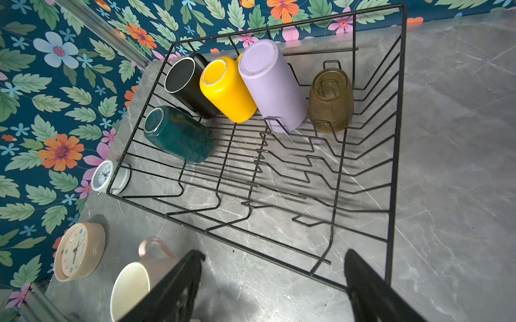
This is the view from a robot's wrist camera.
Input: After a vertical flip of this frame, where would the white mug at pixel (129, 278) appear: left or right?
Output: Left.
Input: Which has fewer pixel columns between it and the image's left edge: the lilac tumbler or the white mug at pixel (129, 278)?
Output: The white mug.
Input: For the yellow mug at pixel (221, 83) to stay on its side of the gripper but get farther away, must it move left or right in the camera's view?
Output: Left.
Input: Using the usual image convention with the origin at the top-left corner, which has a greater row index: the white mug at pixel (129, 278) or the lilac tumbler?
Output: The white mug.
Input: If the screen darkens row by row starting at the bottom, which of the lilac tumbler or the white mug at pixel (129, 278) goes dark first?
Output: The white mug.
